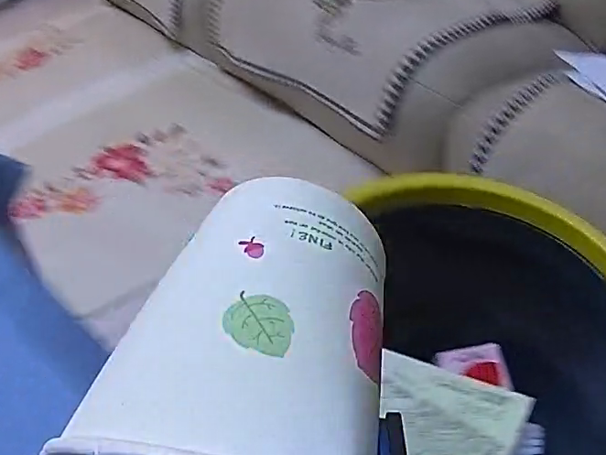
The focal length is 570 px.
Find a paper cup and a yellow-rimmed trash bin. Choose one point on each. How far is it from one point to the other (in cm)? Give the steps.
Paper cup: at (239, 393), depth ≈ 9.6 cm
Yellow-rimmed trash bin: at (483, 261), depth ≈ 37.9 cm
Offset in the image plane ≈ 11.4 cm
Depth offset = 37.9 - 9.6 = 28.3 cm
Straight-line distance = √(offset in the image plane² + depth offset²) = √(11.4² + 28.3²) = 30.5 cm
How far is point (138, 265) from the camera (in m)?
0.91
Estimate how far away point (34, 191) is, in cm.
100.8
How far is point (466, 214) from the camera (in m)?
0.36
